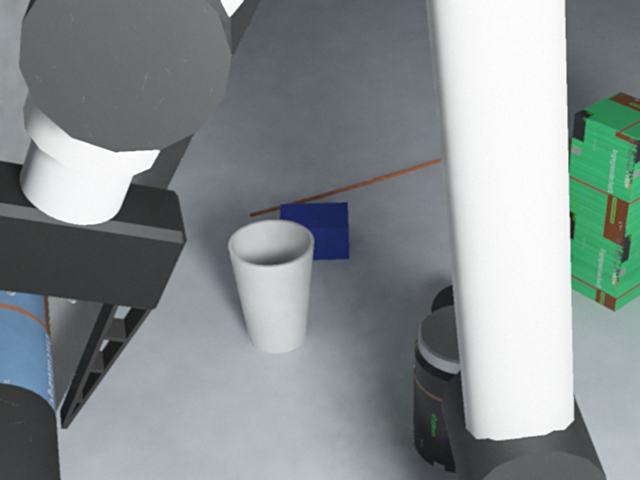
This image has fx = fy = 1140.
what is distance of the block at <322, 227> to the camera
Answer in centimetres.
126

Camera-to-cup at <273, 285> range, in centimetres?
109

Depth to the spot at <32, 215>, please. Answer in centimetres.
58

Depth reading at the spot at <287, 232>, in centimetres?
114

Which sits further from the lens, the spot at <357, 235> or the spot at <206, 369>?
spot at <357, 235>

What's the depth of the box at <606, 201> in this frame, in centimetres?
113

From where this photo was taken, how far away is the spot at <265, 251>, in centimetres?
115

